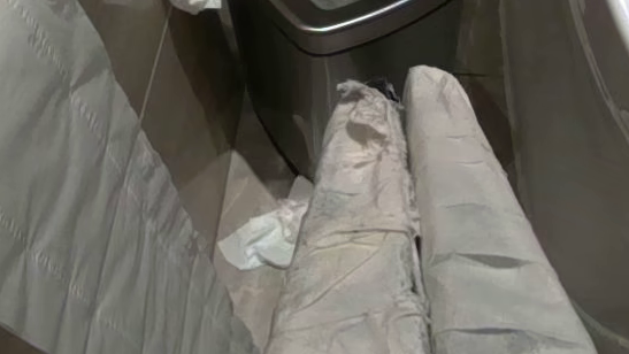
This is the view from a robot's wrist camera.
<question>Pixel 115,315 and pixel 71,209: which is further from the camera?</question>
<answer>Pixel 115,315.</answer>
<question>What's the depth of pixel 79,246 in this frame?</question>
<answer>Roughly 0.265 m.</answer>
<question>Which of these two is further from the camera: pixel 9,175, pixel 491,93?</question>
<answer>Pixel 491,93.</answer>
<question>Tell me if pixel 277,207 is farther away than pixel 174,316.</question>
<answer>Yes.</answer>
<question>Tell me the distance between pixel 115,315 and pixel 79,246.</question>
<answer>Roughly 0.046 m.</answer>
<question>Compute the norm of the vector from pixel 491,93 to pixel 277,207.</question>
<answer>Roughly 0.297 m.</answer>
